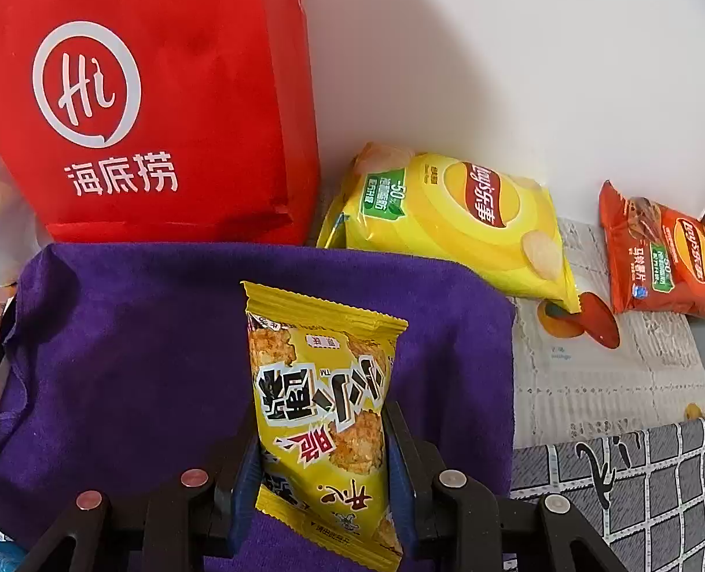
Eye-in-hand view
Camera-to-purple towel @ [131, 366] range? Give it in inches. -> 7.4 in
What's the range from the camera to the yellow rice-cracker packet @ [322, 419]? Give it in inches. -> 3.5 in
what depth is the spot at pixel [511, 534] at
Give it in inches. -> 2.3 in
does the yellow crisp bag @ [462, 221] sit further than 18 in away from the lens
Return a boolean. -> false
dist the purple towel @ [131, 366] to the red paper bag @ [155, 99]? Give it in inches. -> 6.2 in
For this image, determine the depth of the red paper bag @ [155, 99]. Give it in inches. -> 5.5 in
